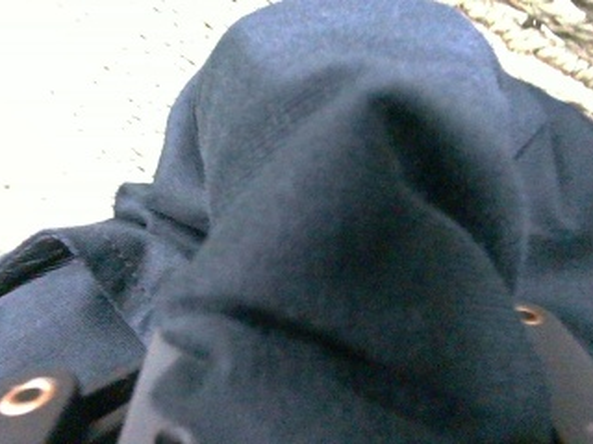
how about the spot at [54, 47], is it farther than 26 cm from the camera Nope.
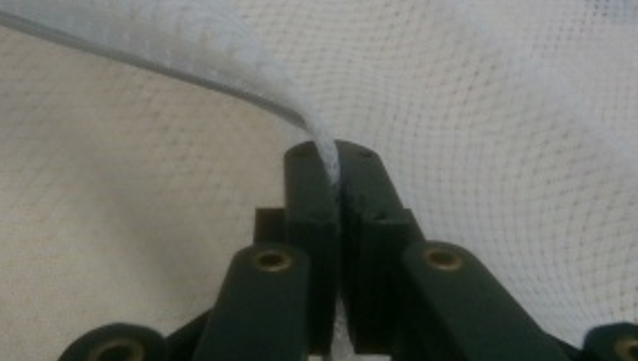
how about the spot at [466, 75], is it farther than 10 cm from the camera Yep.
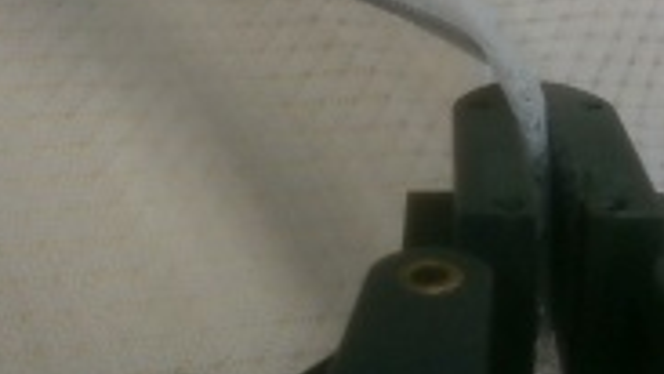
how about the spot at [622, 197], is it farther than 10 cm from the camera Nope.
